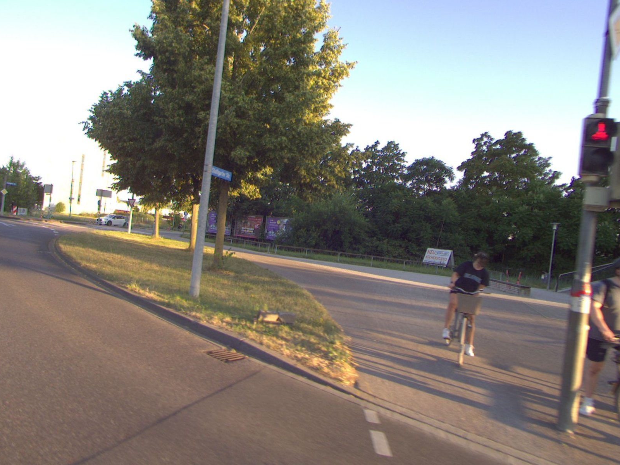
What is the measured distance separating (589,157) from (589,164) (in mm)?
74

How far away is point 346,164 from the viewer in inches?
494

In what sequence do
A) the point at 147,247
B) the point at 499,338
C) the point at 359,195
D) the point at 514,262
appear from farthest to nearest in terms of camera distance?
the point at 359,195 → the point at 514,262 → the point at 147,247 → the point at 499,338

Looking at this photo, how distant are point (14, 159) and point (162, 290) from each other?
2301 inches

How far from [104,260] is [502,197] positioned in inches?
1673

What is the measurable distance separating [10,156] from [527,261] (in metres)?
65.6

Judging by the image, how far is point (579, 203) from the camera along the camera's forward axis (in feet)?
123

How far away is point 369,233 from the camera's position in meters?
41.6

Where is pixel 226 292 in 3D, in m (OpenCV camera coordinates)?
(-2.09, 1.44, 9.47)

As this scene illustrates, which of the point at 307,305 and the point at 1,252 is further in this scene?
the point at 1,252

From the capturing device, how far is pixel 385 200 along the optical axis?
1714 inches

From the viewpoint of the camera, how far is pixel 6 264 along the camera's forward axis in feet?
30.3

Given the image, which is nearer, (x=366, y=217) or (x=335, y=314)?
(x=335, y=314)

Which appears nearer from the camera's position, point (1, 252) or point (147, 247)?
point (1, 252)

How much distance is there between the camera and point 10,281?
746cm

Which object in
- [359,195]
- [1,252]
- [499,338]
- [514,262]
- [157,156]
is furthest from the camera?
[359,195]

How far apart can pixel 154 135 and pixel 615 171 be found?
39.8 feet

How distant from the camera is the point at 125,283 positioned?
853 cm

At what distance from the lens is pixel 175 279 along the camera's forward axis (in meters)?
10.2

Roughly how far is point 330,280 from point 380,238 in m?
25.2

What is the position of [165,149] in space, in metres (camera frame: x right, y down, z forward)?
(-4.64, -2.57, 12.24)

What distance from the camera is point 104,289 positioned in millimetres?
8080

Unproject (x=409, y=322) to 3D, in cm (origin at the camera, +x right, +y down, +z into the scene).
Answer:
(221, 195, 858)
